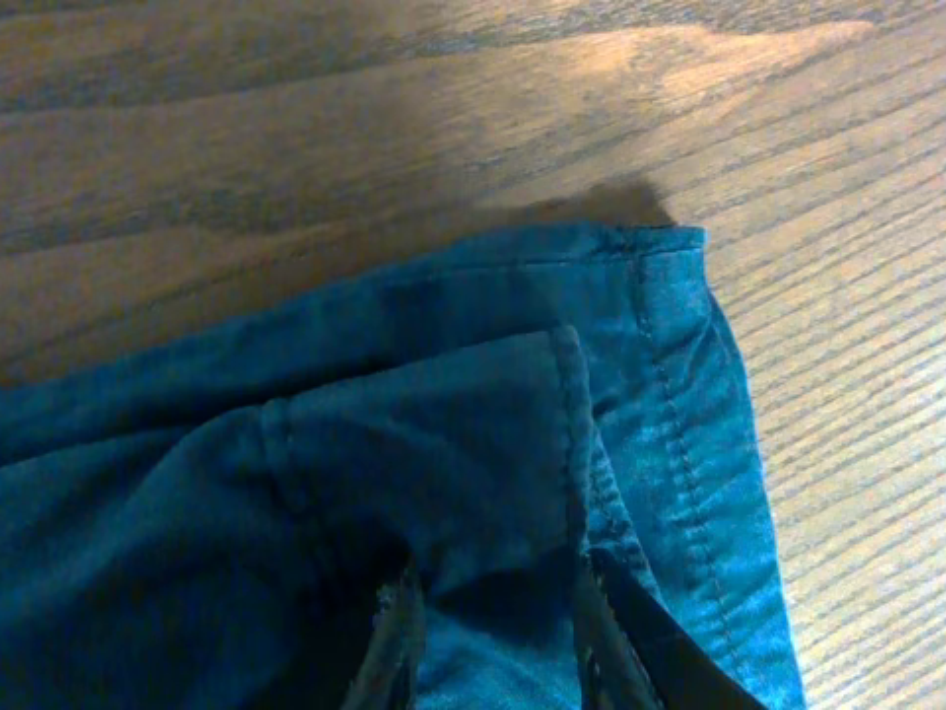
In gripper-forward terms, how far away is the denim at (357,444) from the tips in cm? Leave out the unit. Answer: 0.8
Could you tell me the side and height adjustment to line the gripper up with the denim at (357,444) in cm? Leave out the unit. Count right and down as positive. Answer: [-2.0, -1.9]
